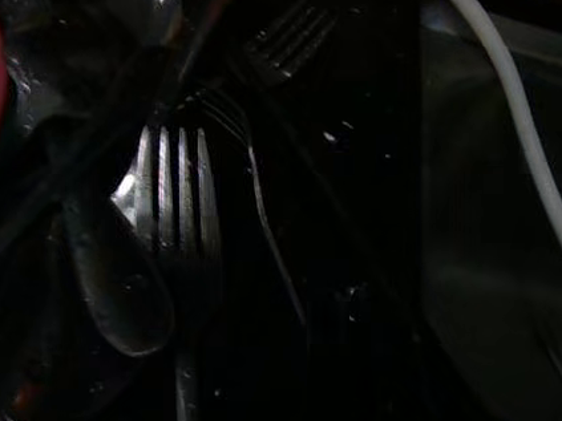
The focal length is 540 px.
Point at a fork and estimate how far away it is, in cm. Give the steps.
Pixel: (282, 48)
Edges: (274, 21), (308, 60)
Size in the image = √((308 - 274)² + (60 - 21)²) = 52 px
Real size ≈ 2.2 cm
Depth = focal length · real size / size in the image = 540 · 2.2 / 52 = 22.8 cm
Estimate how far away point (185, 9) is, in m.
0.20
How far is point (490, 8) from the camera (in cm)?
33.1
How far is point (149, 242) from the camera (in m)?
0.15
